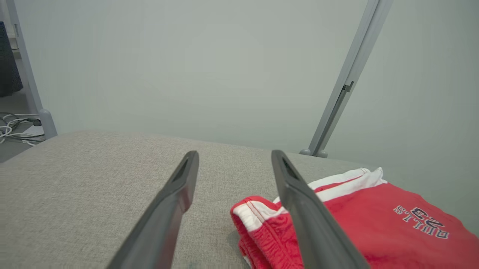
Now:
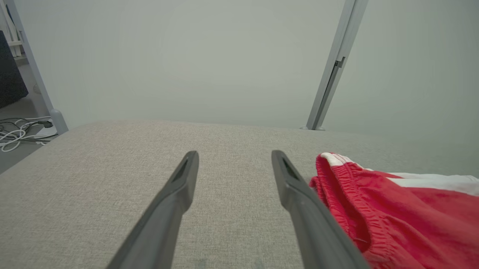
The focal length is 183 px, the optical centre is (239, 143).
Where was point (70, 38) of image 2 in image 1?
[68, 37]
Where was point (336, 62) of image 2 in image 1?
[345, 86]
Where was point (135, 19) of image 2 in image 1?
[139, 24]
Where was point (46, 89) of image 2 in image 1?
[37, 88]
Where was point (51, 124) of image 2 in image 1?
[40, 123]
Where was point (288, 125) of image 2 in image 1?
[290, 146]
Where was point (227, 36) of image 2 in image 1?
[234, 50]
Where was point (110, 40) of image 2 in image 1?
[111, 43]
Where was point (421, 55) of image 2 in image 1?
[430, 86]
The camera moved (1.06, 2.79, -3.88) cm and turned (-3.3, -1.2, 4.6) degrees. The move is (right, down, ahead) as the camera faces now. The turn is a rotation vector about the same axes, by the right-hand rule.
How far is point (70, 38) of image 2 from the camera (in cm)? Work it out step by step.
Match in image 1: (68, 37)
Lens distortion: too large to triangulate
Depth by eye ~ 53.8 cm
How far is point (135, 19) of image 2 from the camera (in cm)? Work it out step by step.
Match in image 1: (139, 24)
Lens distortion: small
With the camera's turn undone = (139, 24) rotated by (3.3, 1.2, -4.6) degrees = (130, 19)
Parallax in x = 130 - 135 = -5 px, too small to triangulate
Depth by eye ~ 52.3 cm
